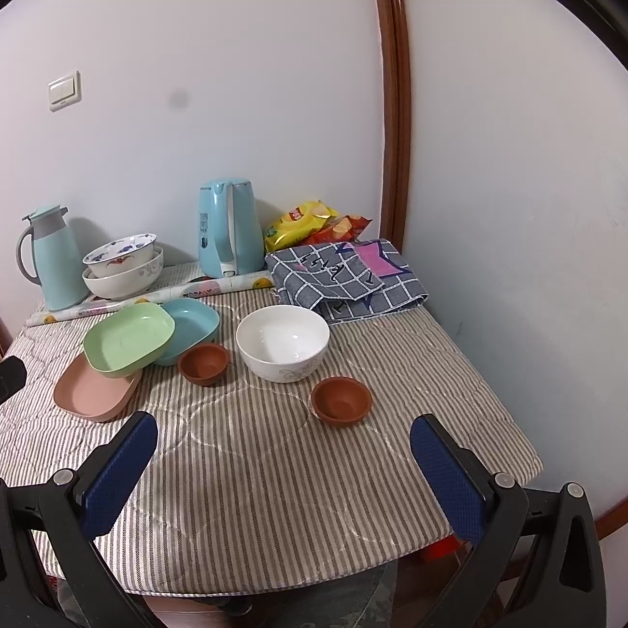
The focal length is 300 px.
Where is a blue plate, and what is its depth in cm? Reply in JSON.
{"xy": [196, 321], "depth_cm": 49.9}
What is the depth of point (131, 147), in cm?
52.9
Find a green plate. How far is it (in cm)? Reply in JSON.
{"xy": [134, 336], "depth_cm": 42.7}
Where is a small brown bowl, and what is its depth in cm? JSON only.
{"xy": [341, 402], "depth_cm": 35.5}
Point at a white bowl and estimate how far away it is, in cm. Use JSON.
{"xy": [282, 343], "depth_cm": 43.1}
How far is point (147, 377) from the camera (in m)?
0.405
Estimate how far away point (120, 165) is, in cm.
54.6
